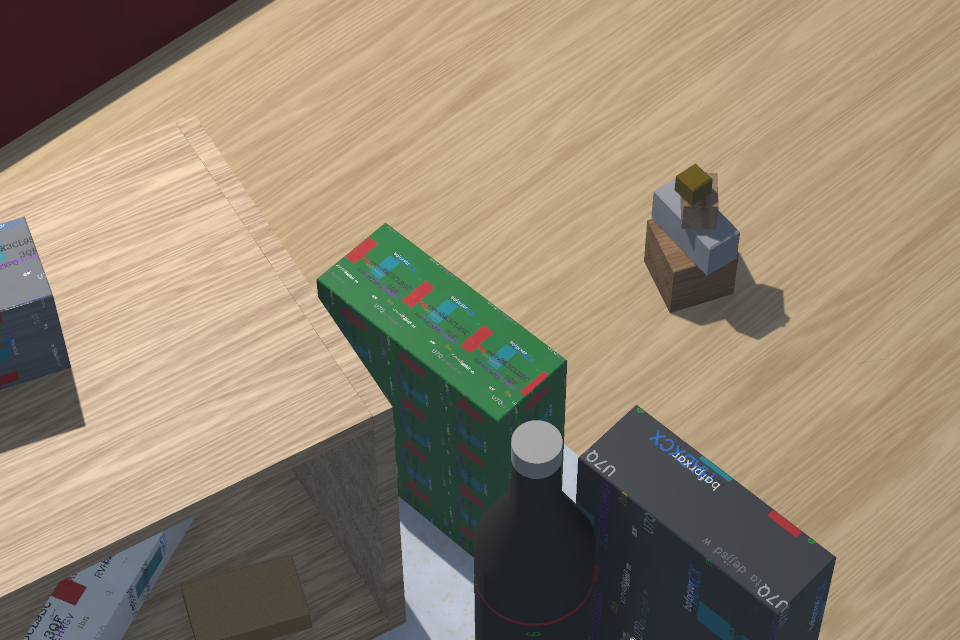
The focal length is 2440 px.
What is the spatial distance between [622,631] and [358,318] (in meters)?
0.275

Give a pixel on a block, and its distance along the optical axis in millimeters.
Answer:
[693, 184], 1750 millimeters

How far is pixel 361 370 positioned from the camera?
1.489 m

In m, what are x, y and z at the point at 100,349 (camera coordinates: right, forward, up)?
(-0.234, 1.500, -0.018)

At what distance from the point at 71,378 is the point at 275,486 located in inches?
11.35

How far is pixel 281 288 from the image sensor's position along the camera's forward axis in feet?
5.008

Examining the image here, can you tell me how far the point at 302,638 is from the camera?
1673 mm

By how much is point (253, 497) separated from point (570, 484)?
0.748ft

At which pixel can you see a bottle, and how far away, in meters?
(534,550), 1.478 meters

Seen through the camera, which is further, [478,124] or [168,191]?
[478,124]

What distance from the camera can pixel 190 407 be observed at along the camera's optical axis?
4.839 ft

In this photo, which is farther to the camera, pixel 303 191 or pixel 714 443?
pixel 303 191

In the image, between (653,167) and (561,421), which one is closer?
(561,421)

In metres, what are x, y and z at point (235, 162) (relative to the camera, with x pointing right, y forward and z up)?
(-0.194, 1.936, 0.125)

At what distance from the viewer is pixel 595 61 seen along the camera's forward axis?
199.5cm

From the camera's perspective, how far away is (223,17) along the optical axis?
6.647ft

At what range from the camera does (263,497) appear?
173.9cm

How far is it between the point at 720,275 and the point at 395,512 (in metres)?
0.383

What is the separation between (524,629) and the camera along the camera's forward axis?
1.532m
